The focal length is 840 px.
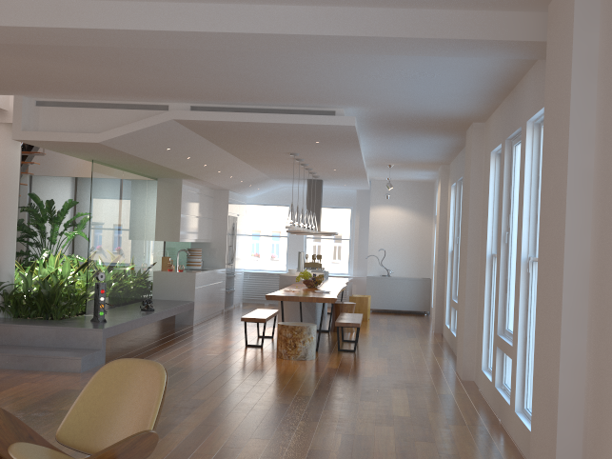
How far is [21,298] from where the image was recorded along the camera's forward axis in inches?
379

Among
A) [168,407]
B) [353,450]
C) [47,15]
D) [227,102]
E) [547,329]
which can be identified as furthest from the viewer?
[227,102]

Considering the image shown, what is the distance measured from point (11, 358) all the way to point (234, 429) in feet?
10.7

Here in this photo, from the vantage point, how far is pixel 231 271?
1621cm

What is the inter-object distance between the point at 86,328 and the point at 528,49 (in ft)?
18.6

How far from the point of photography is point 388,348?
11295 millimetres

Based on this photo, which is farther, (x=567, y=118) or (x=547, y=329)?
(x=547, y=329)

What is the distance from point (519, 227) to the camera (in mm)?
6292

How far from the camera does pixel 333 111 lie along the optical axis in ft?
27.5

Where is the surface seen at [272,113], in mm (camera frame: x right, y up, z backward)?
(-324, 1130, -8269)

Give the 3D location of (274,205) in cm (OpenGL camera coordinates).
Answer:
(-68, 53, -1839)

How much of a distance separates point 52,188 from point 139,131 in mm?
6195

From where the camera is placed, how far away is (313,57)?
6.08 metres

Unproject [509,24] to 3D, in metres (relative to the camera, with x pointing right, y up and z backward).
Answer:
(1.21, 1.22, -4.98)

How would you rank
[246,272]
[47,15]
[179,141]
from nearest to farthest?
[47,15] < [179,141] < [246,272]

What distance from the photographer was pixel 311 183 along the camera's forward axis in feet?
51.0

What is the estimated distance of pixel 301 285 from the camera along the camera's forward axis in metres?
13.0

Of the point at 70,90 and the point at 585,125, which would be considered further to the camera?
the point at 70,90

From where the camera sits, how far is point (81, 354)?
8495 mm

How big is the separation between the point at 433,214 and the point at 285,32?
492 inches

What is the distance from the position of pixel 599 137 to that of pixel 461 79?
269 centimetres

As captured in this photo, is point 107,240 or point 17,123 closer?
point 17,123

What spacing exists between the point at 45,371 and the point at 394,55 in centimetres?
475
